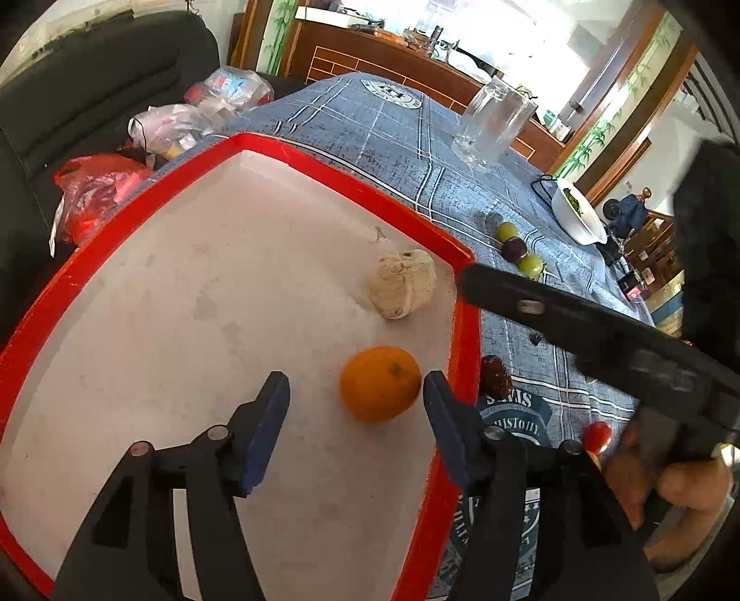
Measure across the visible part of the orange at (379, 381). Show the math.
Physical span ≈ 3.2 cm
Opposite edges: (373, 347), (387, 419)
Span in pixels = √((387 − 373)² + (419 − 347)²) = 73 px
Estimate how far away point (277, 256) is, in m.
0.160
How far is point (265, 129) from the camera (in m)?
0.223
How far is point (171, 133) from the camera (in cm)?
47.7
